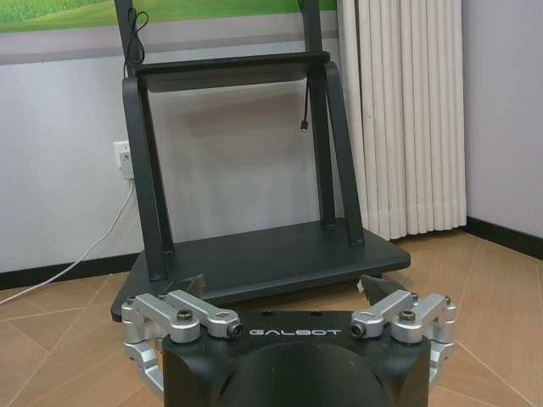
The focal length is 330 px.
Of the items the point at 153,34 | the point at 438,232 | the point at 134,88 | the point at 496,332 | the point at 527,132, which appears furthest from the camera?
the point at 438,232

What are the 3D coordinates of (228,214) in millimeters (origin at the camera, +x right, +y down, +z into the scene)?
(-136, 31, 1162)

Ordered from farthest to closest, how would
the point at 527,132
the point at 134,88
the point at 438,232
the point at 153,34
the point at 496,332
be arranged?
the point at 438,232
the point at 153,34
the point at 527,132
the point at 134,88
the point at 496,332

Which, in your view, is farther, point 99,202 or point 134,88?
point 99,202

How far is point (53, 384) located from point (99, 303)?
1.055 feet

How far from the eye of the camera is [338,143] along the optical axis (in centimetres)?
88.9

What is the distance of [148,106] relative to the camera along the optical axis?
940 mm

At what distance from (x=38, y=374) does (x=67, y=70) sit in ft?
2.77

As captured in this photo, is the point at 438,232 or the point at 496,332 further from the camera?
the point at 438,232

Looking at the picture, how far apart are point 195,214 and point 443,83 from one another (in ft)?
2.97

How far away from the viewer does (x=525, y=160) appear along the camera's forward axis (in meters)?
0.91

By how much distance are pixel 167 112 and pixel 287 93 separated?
1.310 ft

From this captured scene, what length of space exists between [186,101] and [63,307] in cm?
71.1

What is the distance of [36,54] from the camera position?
0.98 m

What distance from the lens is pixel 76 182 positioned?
3.513ft

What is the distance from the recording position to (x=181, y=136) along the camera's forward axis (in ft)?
3.58

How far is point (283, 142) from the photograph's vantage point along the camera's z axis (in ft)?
3.76

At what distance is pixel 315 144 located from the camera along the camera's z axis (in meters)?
1.07

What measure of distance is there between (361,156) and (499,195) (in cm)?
43.7

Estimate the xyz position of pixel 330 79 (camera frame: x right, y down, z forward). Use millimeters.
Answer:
(168, -340, 886)

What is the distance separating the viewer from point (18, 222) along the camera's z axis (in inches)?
42.05

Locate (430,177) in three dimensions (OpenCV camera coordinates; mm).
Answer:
(533, -93, 1079)

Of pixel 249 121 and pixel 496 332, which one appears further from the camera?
pixel 249 121
